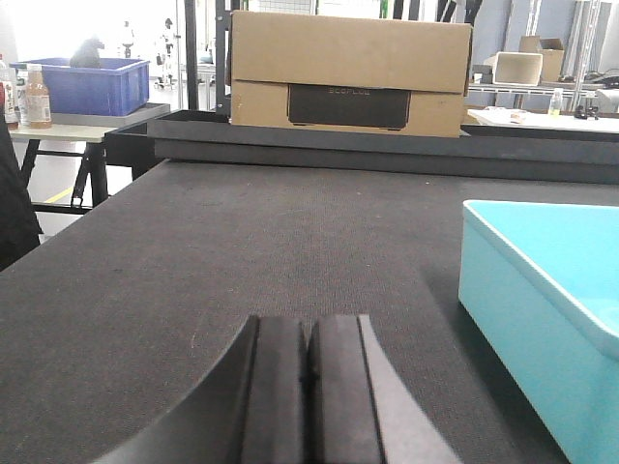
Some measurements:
(1) How far away from the viewer does the dark royal-blue storage crate at (x=92, y=86) sit? Answer in centimetres. Roughly is fine. Don't use digits.
Solution: One hundred forty-nine centimetres.
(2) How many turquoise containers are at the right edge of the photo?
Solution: One
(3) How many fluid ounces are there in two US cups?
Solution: 16 fluid ounces
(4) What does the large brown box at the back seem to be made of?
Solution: Cardboard
(5) How far from the camera would you say pixel (x=68, y=424) is? Answer in centimetres. Roughly is fine. Don't use digits.
Solution: Thirty-one centimetres.
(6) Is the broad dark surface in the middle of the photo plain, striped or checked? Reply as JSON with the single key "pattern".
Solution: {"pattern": "plain"}
